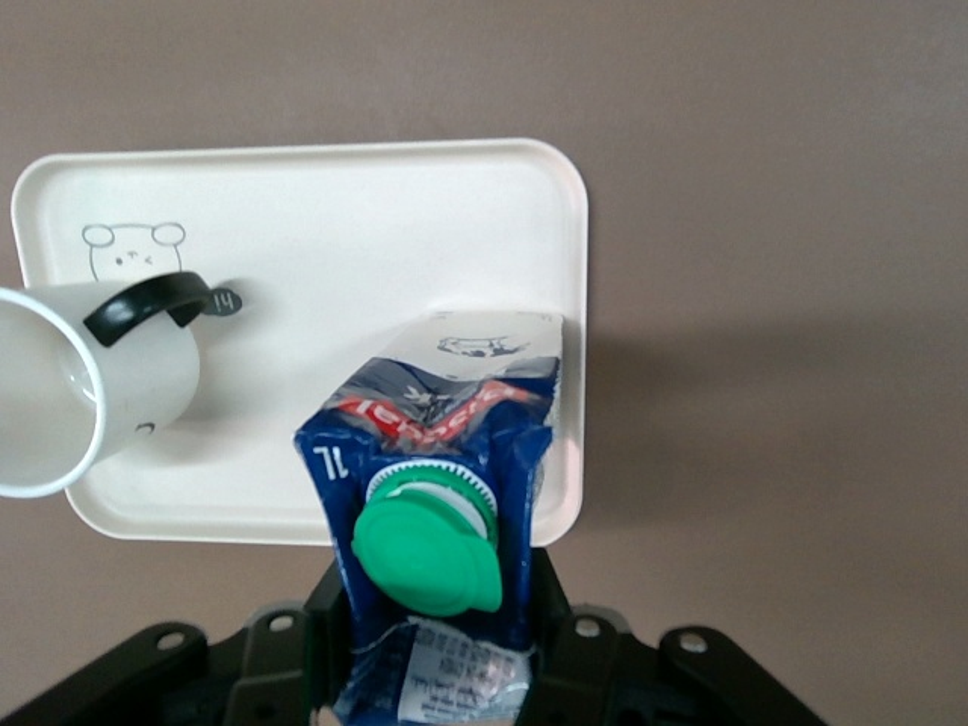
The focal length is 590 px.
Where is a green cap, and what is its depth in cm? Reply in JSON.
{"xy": [425, 536], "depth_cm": 11.4}
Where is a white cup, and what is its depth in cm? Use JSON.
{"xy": [99, 369], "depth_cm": 24.4}
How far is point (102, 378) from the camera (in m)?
0.245
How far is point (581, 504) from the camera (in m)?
0.335
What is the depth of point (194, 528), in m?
0.351
